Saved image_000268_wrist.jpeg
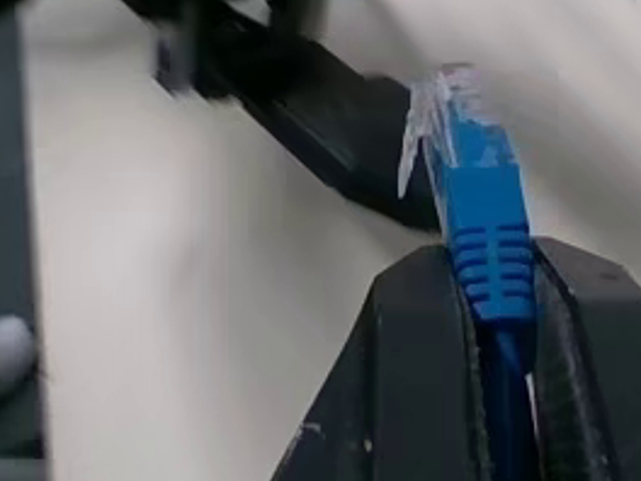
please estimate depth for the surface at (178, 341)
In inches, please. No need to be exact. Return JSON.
{"estimate_in": 9}

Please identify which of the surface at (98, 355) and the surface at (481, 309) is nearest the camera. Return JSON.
{"estimate": "surface at (481, 309)"}

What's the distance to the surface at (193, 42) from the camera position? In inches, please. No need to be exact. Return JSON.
{"estimate_in": 8}

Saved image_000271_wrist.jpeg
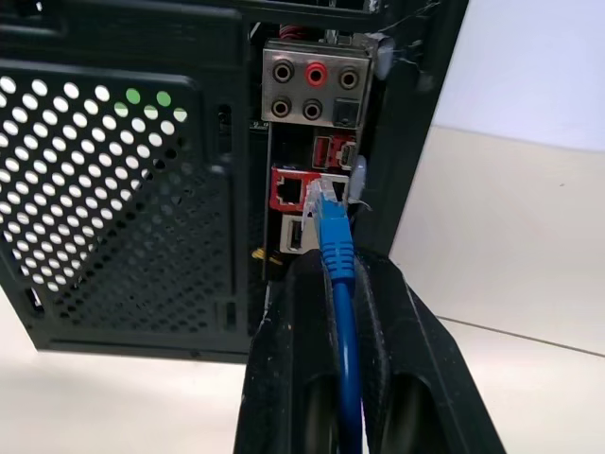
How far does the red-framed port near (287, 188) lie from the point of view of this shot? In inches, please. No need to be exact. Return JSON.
{"estimate_in": 6}

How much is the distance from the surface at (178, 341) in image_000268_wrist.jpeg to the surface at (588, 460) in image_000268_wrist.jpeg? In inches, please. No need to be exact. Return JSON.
{"estimate_in": 7}

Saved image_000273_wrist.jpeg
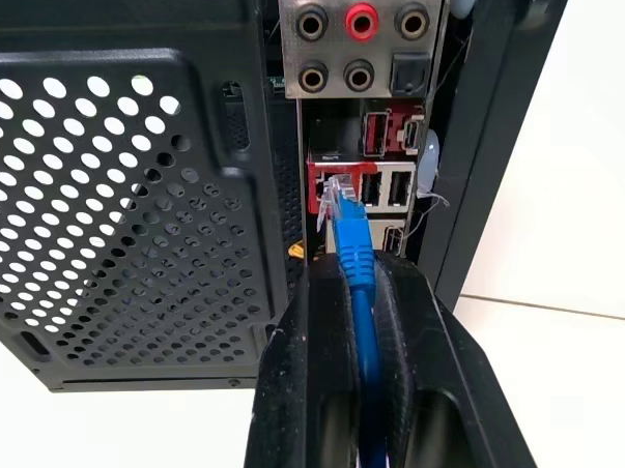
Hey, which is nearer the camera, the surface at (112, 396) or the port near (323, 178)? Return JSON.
{"estimate": "port near (323, 178)"}

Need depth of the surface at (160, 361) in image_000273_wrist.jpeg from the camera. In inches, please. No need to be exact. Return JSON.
{"estimate_in": 7}

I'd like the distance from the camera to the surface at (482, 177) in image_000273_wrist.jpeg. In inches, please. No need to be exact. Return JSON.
{"estimate_in": 5}

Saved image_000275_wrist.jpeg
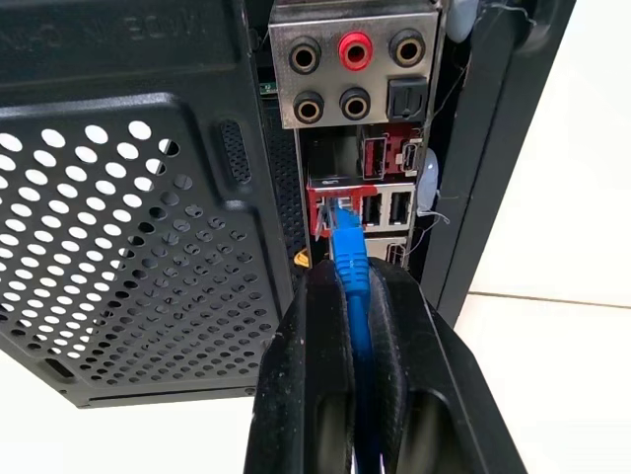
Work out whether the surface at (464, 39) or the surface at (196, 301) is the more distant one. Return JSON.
{"estimate": "surface at (196, 301)"}

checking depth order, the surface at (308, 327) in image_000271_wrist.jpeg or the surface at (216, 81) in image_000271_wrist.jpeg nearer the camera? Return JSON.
{"estimate": "surface at (308, 327) in image_000271_wrist.jpeg"}

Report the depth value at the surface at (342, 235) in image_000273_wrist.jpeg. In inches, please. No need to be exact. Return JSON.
{"estimate_in": 4}

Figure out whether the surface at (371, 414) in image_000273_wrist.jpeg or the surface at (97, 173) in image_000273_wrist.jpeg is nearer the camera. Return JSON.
{"estimate": "surface at (371, 414) in image_000273_wrist.jpeg"}

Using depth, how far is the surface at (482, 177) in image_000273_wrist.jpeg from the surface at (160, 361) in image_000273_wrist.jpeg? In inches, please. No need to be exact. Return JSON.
{"estimate_in": 6}

